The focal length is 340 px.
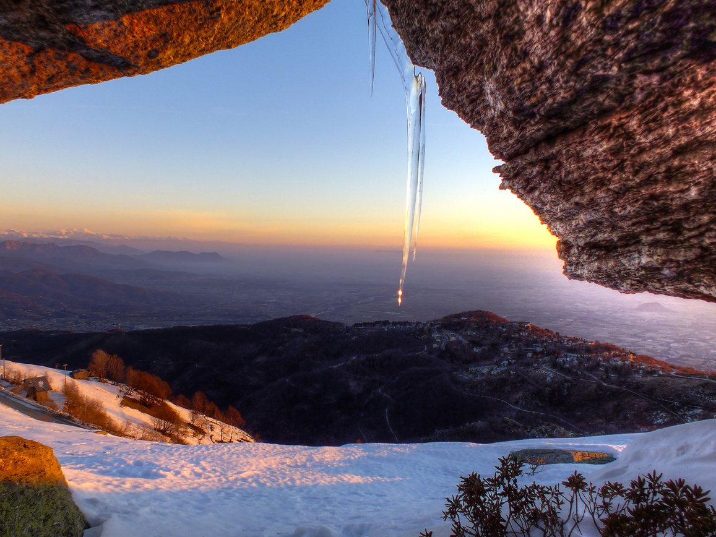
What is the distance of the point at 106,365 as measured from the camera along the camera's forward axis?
46180 mm

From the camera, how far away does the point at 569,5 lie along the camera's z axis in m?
2.41

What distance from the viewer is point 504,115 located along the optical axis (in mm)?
3526

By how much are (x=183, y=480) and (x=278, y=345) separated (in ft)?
221

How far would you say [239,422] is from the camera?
43298 millimetres

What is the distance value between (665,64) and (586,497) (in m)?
5.92

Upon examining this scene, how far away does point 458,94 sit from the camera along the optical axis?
384cm

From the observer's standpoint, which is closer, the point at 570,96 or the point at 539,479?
the point at 570,96

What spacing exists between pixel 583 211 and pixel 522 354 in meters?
59.8

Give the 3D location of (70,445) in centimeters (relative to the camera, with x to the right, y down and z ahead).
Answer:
(-999, 610, 1103)

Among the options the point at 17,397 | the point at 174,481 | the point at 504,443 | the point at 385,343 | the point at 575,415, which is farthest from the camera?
the point at 385,343

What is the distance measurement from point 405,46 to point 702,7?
263 centimetres

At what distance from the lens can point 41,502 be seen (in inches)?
172

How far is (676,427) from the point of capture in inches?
268

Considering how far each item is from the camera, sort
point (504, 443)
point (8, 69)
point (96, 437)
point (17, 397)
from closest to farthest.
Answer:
point (8, 69)
point (96, 437)
point (504, 443)
point (17, 397)

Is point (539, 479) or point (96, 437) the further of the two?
point (96, 437)

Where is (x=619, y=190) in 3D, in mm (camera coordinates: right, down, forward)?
(2459, -743, 3390)

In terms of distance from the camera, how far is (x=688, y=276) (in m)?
3.81

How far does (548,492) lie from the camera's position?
4507 mm

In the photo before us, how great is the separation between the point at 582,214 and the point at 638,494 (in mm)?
3051

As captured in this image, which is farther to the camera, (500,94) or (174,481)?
(174,481)

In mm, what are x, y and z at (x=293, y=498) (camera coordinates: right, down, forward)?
(-1707, 5813, 8457)

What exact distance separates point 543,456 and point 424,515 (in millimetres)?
6781
